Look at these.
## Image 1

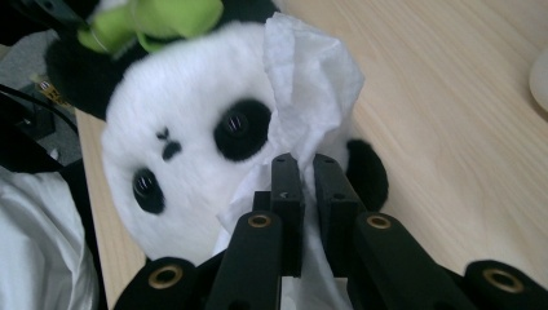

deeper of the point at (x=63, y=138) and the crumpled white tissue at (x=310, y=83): point at (x=63, y=138)
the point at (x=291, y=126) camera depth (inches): 4.1
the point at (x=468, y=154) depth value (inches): 7.5
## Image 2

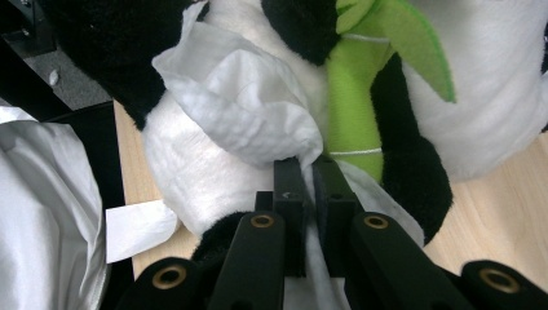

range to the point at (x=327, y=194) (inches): 2.7
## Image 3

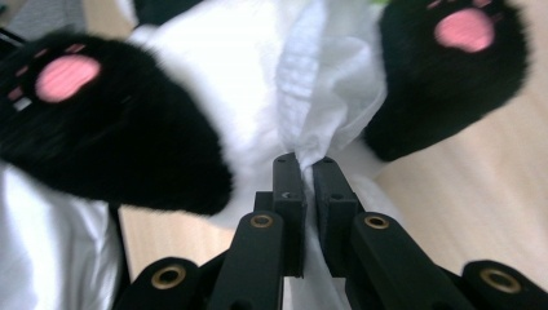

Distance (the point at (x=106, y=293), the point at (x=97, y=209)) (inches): 3.5
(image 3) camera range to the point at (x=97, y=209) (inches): 12.4
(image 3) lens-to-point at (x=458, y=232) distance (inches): 6.3
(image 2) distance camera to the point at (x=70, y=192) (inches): 11.6
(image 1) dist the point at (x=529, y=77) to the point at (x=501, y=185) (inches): 3.3
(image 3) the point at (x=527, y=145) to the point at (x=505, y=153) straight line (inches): 0.5
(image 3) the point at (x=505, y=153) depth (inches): 6.7
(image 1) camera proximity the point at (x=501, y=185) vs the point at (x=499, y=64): point at (x=501, y=185)
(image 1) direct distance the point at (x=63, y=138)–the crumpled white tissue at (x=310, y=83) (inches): 51.8
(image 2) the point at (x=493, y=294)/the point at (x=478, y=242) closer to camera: point at (x=493, y=294)
